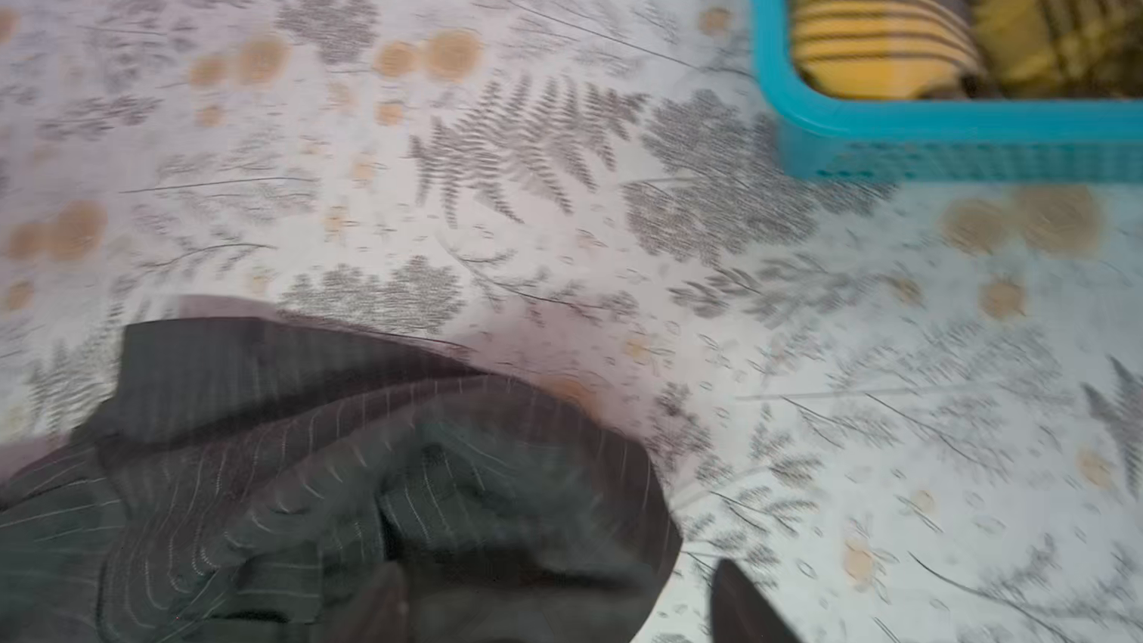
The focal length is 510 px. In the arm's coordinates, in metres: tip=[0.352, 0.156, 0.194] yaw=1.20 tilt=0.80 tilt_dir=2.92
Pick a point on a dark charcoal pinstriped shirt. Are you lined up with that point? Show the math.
Dark charcoal pinstriped shirt: pixel (79, 615)
Where the gripper would land if lowered vertically: (595, 534)
Gap right in the picture ≈ -0.234 m
Gap up in the picture ≈ -0.034 m
Picture right, in the arm's axes = (cos(yaw), sin(yaw)) = (cos(1.20), sin(1.20)) = (0.362, 0.932)
Picture up, in the arm's axes = (-sin(yaw), cos(yaw)) = (-0.932, 0.362)
Move = gap right × picture right + gap up × picture up = -0.234 × (0.362, 0.932) + (-0.034) × (-0.932, 0.362) = (-0.053, -0.230) m
Goal = tip + move = (0.352, 0.156) + (-0.053, -0.230) = (0.299, -0.074) m
Distance to move = √((-0.053)² + (-0.230)²) = 0.236 m
Lined up (within 0.02 m)? 0.236 ≥ 0.02, so no
